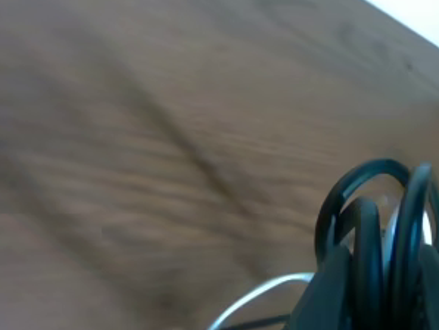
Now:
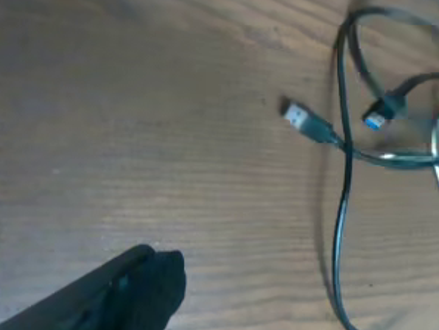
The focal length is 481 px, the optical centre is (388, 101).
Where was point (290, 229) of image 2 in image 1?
out of view
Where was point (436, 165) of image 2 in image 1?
hidden
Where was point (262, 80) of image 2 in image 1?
[126, 282]
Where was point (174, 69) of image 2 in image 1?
[17, 297]
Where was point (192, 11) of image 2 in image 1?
[42, 221]
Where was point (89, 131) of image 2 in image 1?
out of view
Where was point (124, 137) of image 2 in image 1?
out of view
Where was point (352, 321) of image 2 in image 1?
out of view
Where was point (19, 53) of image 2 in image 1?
out of view
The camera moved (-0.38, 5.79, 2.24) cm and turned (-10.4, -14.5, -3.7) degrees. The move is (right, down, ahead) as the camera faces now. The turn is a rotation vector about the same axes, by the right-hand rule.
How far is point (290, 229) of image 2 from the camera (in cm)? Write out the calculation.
In image 1: out of view, so can't triangulate
Depth ≈ 29.8 cm
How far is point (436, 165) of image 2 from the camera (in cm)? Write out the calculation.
In image 1: hidden, so can't triangulate
Depth ≈ 40.5 cm
